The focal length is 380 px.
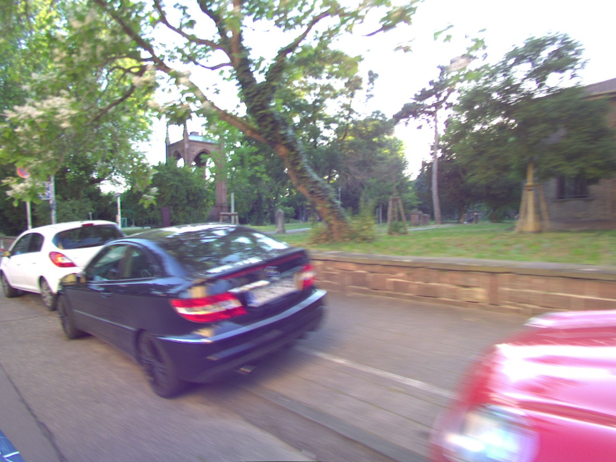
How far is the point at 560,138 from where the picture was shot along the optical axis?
46.6 feet

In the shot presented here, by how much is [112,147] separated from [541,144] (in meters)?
14.3

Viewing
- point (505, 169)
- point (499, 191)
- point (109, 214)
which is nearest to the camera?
point (505, 169)

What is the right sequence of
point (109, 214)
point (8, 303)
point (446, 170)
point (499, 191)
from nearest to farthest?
point (8, 303) → point (109, 214) → point (499, 191) → point (446, 170)

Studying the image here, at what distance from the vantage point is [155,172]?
11.7 meters

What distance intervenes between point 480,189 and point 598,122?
93.0 feet

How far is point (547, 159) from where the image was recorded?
15.1 meters

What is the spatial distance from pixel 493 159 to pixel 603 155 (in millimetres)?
3104

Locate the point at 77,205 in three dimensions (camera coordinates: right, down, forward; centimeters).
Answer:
(-1513, -166, 2428)

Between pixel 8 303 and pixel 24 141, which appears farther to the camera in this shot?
pixel 24 141

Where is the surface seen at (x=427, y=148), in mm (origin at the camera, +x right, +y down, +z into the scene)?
(14151, -9521, 46546)

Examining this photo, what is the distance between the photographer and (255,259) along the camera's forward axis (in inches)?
135

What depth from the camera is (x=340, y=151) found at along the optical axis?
97.0 ft

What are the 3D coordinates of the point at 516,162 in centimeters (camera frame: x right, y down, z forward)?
(684, -219, 1308)

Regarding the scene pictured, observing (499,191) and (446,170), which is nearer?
(499,191)

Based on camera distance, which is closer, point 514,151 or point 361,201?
point 361,201

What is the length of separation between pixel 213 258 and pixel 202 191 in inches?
1228

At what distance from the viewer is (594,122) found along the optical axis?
12.7m

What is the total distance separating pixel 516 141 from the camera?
1405 centimetres

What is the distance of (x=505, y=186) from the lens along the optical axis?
40.2 m

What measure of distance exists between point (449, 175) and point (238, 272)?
43099 mm

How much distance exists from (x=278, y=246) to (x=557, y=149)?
14.5m

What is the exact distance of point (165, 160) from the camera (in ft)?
114
